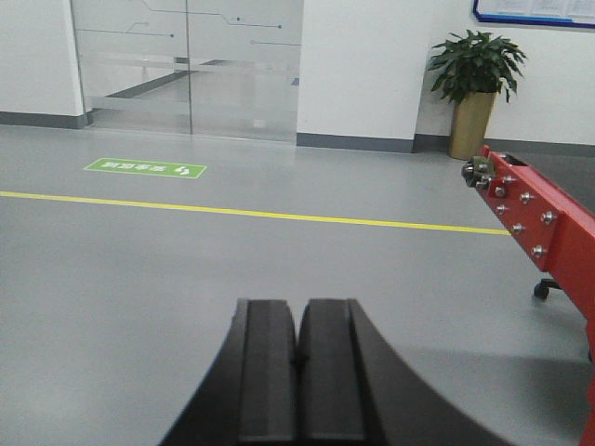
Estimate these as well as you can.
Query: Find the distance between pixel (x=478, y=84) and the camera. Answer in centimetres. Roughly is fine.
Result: 359 cm.
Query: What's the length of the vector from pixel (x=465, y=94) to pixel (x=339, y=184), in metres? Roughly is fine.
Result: 1.36 m.
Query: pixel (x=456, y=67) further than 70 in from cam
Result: Yes.
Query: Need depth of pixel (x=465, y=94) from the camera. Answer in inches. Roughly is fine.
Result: 146 in.
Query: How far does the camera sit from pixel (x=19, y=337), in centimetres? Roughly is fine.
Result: 152 cm.
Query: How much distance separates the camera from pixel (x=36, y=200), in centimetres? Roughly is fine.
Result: 262 cm.
